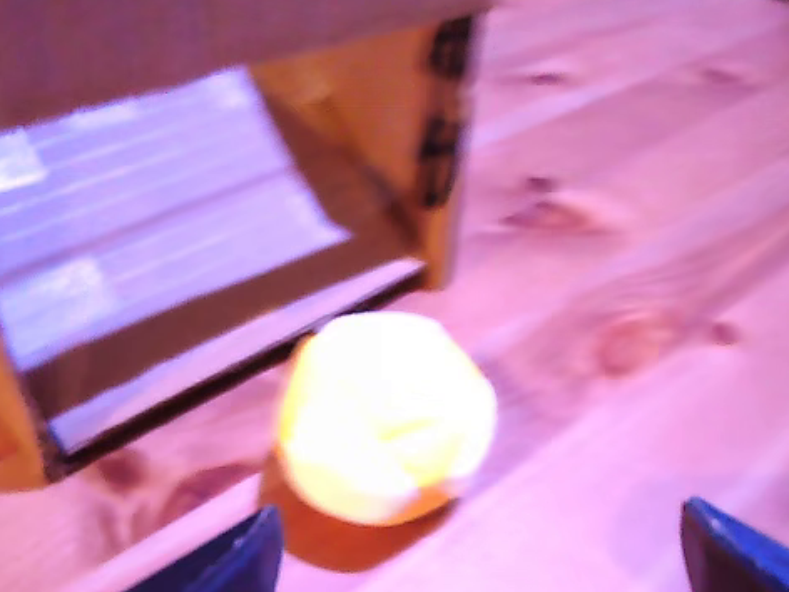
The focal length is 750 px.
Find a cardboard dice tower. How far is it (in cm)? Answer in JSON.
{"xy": [162, 20], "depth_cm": 15.6}
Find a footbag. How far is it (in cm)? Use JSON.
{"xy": [386, 418], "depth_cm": 18.9}
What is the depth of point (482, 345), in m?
0.263
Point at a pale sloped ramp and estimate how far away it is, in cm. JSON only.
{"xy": [129, 221], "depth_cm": 26.4}
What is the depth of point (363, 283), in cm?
26.8
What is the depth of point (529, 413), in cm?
24.3
